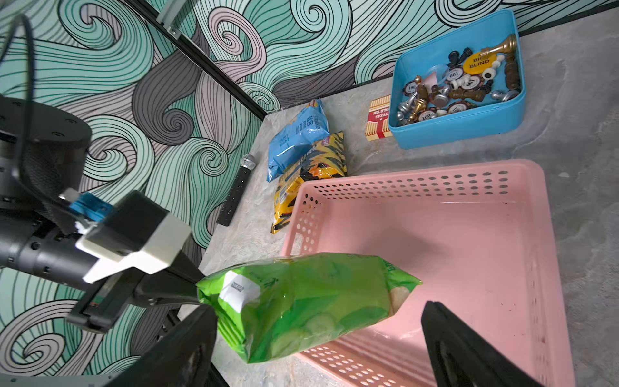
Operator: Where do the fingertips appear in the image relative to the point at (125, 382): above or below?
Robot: Above.
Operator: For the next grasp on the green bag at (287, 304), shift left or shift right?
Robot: Left.
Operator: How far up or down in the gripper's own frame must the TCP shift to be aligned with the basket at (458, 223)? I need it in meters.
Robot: Down 0.088 m.
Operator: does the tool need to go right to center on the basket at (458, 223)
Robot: Yes.
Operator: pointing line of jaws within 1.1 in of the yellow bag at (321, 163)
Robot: No.
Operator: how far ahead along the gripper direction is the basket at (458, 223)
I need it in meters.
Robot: 0.195 m.
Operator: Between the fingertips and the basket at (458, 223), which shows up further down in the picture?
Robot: The fingertips.
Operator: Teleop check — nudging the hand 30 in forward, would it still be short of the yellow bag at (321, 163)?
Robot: No.
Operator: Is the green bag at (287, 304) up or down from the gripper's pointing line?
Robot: Down.
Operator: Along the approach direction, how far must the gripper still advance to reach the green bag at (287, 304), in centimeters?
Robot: 4.4 cm.
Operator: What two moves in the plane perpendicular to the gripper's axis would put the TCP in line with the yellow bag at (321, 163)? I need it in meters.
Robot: Right 0.009 m and down 0.056 m.
